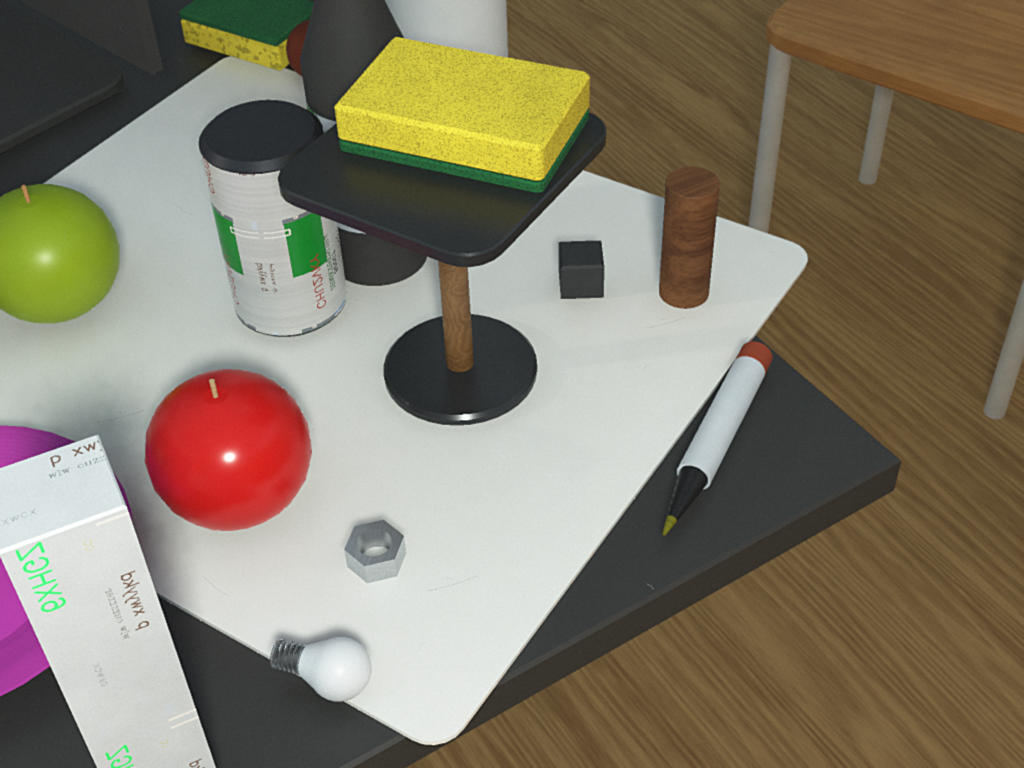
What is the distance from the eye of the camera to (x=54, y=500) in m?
0.454

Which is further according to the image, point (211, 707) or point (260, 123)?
point (260, 123)

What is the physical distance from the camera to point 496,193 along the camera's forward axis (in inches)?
24.96

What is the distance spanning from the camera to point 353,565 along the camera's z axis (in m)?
0.661

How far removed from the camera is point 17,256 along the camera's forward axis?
749 millimetres

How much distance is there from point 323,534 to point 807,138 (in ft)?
5.932

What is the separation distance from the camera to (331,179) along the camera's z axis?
0.645m

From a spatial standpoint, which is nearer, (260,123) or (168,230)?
(260,123)

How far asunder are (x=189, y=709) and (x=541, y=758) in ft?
3.317

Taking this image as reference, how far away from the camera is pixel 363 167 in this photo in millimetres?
652

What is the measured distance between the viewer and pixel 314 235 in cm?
74.6

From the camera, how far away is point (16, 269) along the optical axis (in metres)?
0.751

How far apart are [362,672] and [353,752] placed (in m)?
0.035

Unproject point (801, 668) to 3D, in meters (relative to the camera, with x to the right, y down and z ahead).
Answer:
(0.331, 0.326, 1.567)

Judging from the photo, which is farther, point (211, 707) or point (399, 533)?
point (399, 533)

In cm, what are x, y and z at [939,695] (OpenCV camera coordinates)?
(48.0, 35.0, 153.7)

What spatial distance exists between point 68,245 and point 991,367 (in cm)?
147.4
